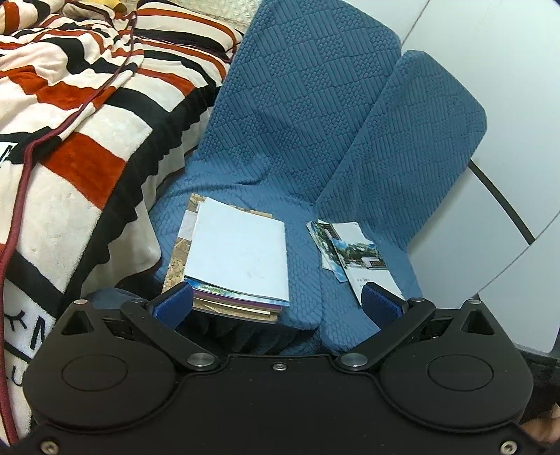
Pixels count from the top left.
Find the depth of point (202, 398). Its depth is about 5 centimetres.
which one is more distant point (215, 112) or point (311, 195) Point (311, 195) is the farther one.
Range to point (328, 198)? 69 centimetres.
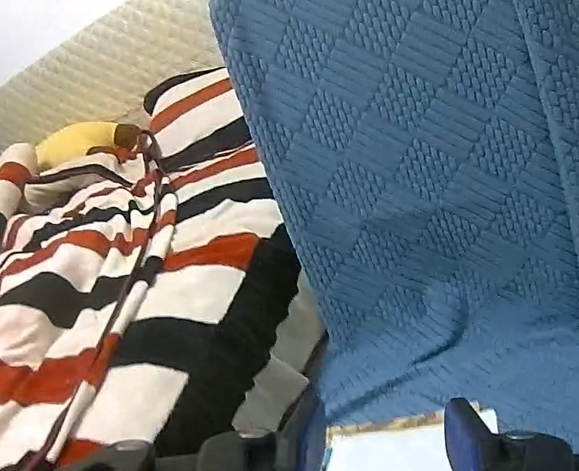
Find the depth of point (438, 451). Its depth is about 48 centimetres.
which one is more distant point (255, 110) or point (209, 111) Point (209, 111) is the farther one.
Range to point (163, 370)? 61 centimetres.
